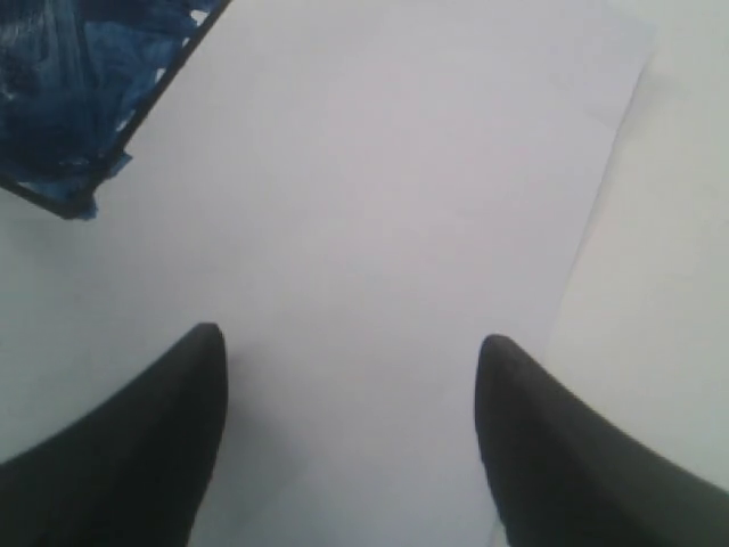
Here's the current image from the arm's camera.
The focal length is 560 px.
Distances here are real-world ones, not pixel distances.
**Quick check: how far is point 656,507 from point 317,194? Reply in plain English.**
Close to 10.3 cm.

**what is distance between point 686,87 and the blue-smeared drawn square near 68,103
Reply in plain English.**
18.1 cm

**Looking at this photo, what's the depth of point 437,222? Reply in plain English.**
Maybe 14.9 cm.

